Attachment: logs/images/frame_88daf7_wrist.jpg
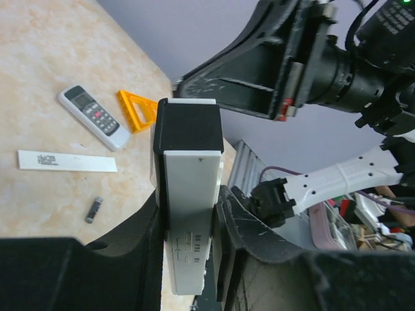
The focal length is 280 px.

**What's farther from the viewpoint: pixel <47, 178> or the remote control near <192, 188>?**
Pixel <47, 178>

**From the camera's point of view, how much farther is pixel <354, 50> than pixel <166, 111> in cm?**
Around 16.1 cm

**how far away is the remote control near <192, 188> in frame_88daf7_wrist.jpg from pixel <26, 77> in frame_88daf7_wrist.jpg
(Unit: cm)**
Around 45.8 cm

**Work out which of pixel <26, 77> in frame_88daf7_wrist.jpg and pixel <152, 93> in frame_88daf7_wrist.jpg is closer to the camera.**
Pixel <26, 77> in frame_88daf7_wrist.jpg

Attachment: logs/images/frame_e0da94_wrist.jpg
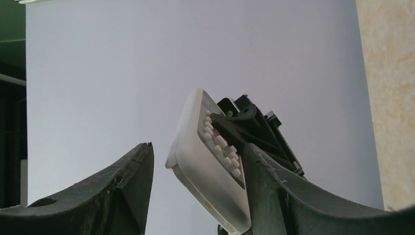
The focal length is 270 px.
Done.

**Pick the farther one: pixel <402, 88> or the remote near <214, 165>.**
Pixel <402, 88>

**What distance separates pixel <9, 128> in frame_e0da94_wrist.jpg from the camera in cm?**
Around 213.1 cm

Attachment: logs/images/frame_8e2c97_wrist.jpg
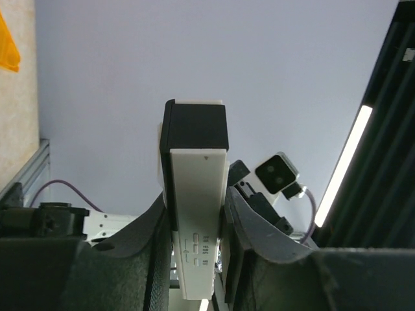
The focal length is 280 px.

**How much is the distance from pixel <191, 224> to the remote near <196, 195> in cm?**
Around 2.0 cm

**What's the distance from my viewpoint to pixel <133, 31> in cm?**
Around 70.3 cm

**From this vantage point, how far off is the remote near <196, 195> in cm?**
Around 10.9 cm

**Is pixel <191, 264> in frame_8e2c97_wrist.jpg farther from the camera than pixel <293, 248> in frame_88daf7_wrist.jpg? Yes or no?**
Yes

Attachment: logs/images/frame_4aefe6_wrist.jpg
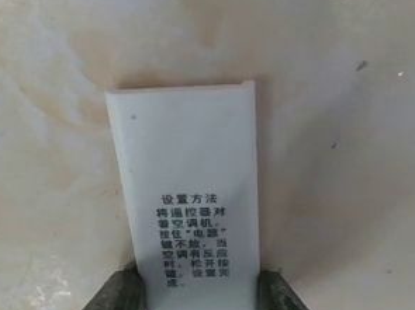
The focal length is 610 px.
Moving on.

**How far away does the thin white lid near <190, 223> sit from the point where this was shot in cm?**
Around 13.3 cm

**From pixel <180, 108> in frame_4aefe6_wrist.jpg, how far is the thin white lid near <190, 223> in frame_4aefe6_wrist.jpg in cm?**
Around 2.7 cm

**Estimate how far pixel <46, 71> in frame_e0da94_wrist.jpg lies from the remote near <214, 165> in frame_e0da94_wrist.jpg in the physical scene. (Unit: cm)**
Around 83.0 cm

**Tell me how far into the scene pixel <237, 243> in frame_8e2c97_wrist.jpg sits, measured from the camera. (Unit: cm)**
Around 8.6 cm

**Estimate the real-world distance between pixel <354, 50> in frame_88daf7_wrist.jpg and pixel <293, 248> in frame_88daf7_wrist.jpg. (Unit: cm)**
Around 24.5 cm

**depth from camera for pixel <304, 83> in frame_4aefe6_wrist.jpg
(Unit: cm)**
Around 12.1 cm

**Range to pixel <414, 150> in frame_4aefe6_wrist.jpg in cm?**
Around 12.8 cm

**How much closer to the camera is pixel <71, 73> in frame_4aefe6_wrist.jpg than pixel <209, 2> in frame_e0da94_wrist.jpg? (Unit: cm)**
64.0 cm

